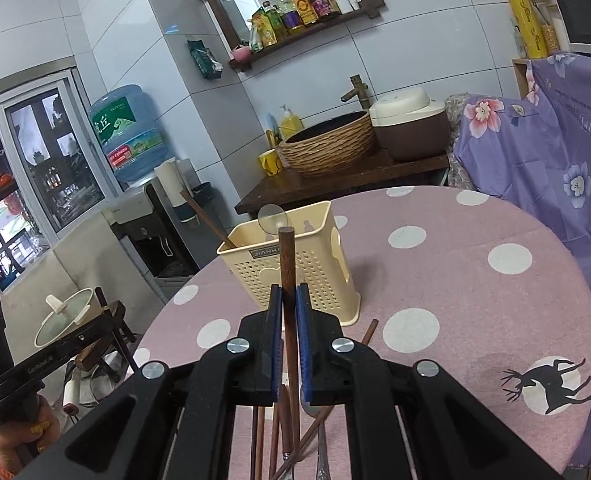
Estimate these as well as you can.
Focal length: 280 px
Where along the depth axis is the spot at pixel 346,107, counting from the camera? In centimeters, please. Answer in a sentence.
Answer: I'd estimate 112.4 cm.
How far from the camera would you say the spot at pixel 321,82 is? In centimeters, please. Tell me briefly.
Answer: Approximately 109.0 cm.
i need the depth for the spot at pixel 301,277
In centimeters, please. Answer in a sentence.
Answer: Its depth is about 32.2 cm.
How much further from the lens than the spot at pixel 440,250 is the spot at pixel 279,111? In centimeters, please. Tell me briefly.
Answer: Around 83.7 cm deeper.
So how far away from us is the spot at pixel 205,77 in this picture? In centimeters, please. Answer in a sentence.
Answer: It's 95.9 cm away.
Distance of the spot at pixel 148,111 relative to the spot at pixel 279,111? In centimeters, please. Answer in a sentence.
Answer: The distance is about 62.1 cm.
